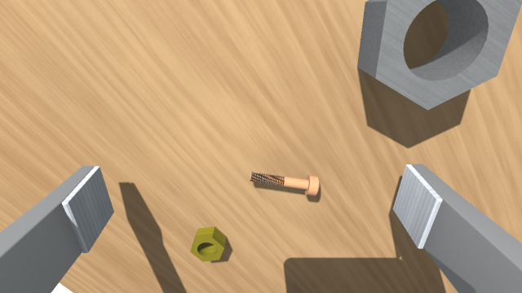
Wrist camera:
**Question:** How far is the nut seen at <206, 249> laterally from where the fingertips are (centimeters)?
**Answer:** 2.1 cm left

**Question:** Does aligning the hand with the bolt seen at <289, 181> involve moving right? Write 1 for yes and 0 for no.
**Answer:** 1

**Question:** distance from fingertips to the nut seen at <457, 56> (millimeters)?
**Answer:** about 74 mm

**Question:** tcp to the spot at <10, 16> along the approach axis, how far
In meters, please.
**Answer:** about 0.014 m

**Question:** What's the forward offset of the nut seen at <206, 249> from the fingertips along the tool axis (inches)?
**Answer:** about 0.2 in

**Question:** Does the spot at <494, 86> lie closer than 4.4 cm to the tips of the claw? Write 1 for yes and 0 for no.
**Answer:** 0

